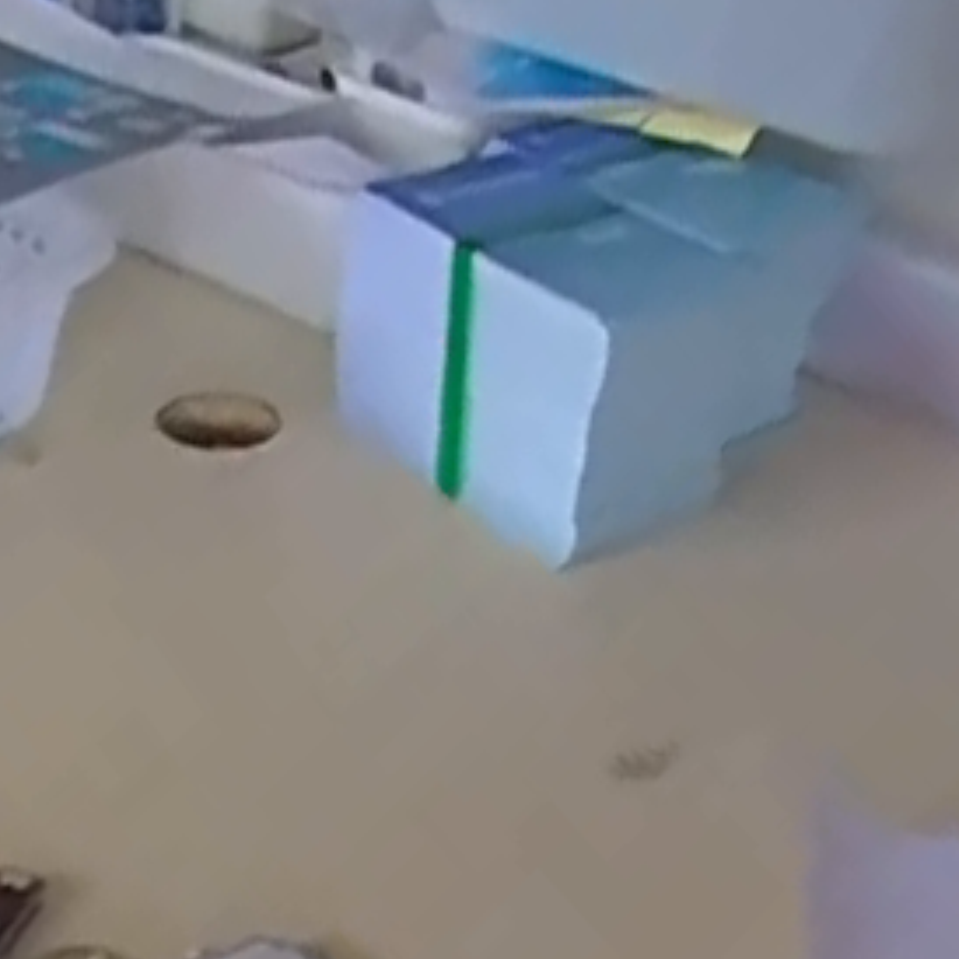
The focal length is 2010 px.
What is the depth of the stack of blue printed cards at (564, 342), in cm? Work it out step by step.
Edges: (340, 269), (842, 266)
Actual size ≈ 19.5 cm
Size in pixels = sqrt((842 - 340)^2 + (269 - 266)^2) = 502 px
Depth = focal length * actual size / size in pixels = 2010 * 19.5 / 502 = 78.1 cm
